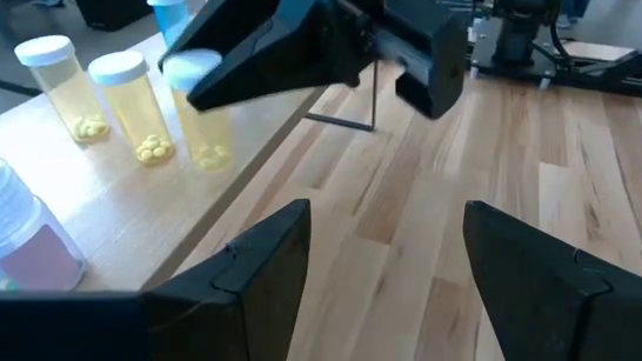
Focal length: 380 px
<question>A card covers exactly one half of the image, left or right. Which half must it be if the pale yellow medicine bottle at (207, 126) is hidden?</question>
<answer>Left.</answer>
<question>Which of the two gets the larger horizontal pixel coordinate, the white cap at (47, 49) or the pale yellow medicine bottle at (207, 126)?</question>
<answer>The pale yellow medicine bottle.</answer>
